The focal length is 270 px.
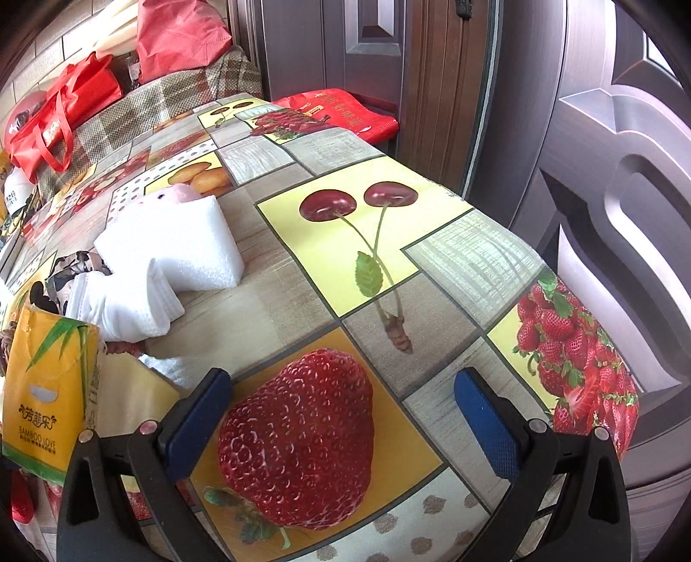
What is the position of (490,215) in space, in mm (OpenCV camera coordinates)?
(261, -138, 404)

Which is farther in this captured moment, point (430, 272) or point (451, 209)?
point (451, 209)

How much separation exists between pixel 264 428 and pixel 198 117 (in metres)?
0.548

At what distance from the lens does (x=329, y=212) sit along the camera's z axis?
17.4 cm

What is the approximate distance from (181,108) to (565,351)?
817mm

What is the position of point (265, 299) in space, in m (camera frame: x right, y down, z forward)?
(-0.040, 0.003, 0.136)

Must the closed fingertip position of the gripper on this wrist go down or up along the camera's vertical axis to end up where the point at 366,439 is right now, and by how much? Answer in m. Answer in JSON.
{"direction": "down", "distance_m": 0.022}

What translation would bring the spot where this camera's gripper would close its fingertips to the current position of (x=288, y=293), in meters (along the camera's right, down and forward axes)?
(-0.029, -0.036, 0.008)

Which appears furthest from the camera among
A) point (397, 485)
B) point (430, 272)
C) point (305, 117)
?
point (305, 117)

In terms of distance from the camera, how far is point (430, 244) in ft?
0.498

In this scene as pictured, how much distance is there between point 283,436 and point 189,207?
11.2cm

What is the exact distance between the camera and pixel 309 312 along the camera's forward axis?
0.131 metres

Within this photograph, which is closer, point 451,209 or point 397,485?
point 397,485

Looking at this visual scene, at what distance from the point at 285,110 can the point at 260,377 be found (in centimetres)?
38.3

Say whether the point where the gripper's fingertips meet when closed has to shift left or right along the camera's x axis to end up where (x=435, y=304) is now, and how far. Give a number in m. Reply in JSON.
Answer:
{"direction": "right", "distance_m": 0.046}

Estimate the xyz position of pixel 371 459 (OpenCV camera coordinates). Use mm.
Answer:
(12, 66, 91)

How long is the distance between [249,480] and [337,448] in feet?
0.133

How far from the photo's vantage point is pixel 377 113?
1.736 feet

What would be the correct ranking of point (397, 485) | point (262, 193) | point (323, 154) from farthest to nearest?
point (323, 154), point (262, 193), point (397, 485)

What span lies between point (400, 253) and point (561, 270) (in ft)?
1.226

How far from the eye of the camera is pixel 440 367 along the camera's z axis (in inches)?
4.37

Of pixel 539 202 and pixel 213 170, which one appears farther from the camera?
pixel 539 202

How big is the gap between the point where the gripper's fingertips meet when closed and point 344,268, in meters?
0.053

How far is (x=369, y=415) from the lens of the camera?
101mm

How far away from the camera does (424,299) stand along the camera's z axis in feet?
0.434

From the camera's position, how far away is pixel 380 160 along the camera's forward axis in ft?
0.705

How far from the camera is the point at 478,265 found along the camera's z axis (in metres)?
0.139
